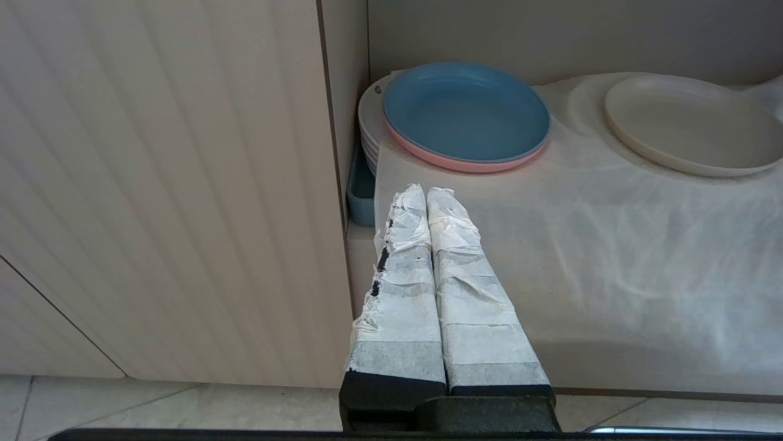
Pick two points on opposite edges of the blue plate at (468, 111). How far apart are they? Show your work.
Real span ≈ 18.8 cm
Opposite edges: (384, 96), (549, 127)
Span in the image = √((549 - 384)² + (127 - 96)²) = 168 px
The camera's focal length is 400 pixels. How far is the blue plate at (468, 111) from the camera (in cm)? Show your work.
Distance from the camera = focal length × real span / span in the image = 400 × 18.8 / 168 = 44.8 cm
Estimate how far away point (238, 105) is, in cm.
29.4
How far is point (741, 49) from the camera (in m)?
0.597
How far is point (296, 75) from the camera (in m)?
0.277
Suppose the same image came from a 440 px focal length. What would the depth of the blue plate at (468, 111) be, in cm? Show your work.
Distance from the camera = focal length × real span / span in the image = 440 × 18.8 / 168 = 49.2 cm
